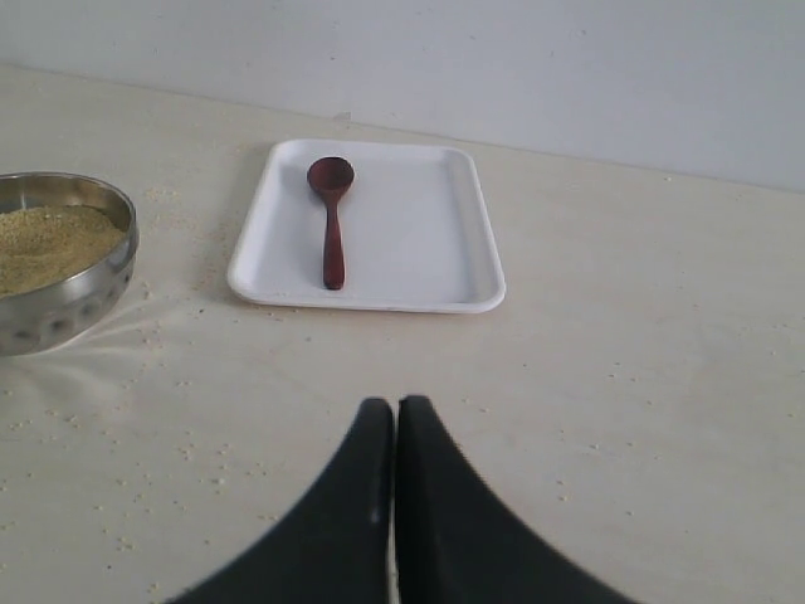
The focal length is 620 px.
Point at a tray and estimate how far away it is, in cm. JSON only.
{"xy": [428, 240], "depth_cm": 49.7}
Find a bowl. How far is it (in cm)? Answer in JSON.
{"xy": [63, 307], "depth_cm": 32.7}
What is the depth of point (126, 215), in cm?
38.2
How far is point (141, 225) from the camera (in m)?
0.486
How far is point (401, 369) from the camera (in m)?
0.380
